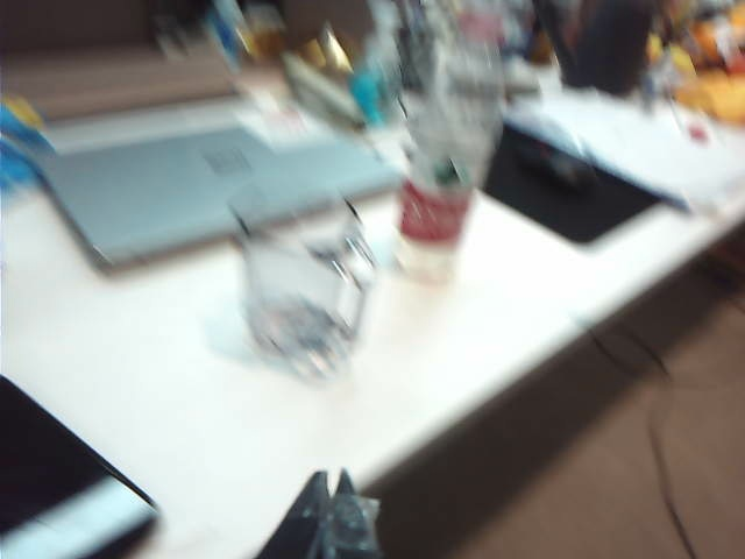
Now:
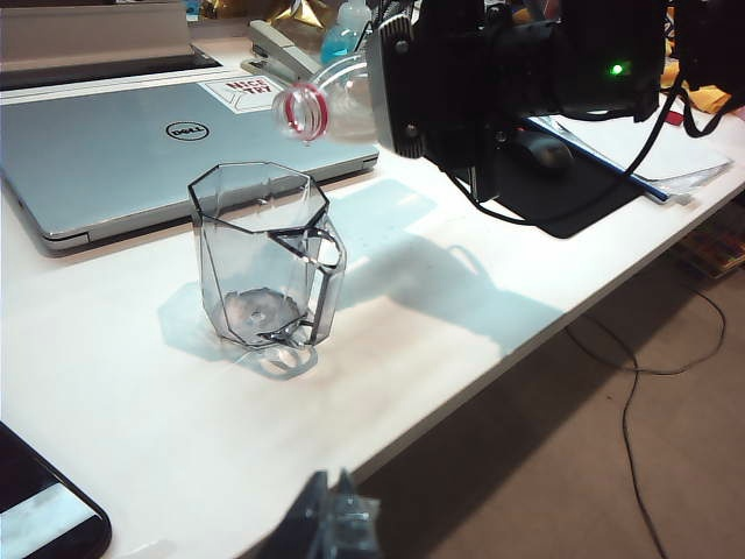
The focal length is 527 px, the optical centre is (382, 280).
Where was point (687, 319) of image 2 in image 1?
[722, 332]
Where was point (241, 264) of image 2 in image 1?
[281, 279]
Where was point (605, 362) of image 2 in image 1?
[639, 376]
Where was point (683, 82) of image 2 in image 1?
moved
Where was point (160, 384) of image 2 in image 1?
[206, 391]
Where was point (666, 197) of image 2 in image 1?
[691, 208]
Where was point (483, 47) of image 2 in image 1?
moved
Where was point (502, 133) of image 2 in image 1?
[528, 156]
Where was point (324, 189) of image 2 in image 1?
[355, 206]
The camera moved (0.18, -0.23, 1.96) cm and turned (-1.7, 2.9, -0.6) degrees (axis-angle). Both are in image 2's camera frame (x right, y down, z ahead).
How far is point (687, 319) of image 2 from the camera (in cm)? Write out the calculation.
Same point in image 1: (722, 332)
Lens distortion: small
With the camera's turn undone = (722, 332) rotated by (1.7, -2.9, 0.6) degrees = (684, 318)
Shift in x = 684 - 687 = -3 px, too small to triangulate
Depth by eye ≈ 171.8 cm
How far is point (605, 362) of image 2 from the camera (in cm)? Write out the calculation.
Same point in image 1: (639, 376)
Lens distortion: small
With the camera's turn undone = (639, 376) rotated by (1.7, -2.9, 0.6) degrees = (605, 360)
Shift in y = 360 - 362 = -2 px, too small to triangulate
Depth by eye ≈ 149.9 cm
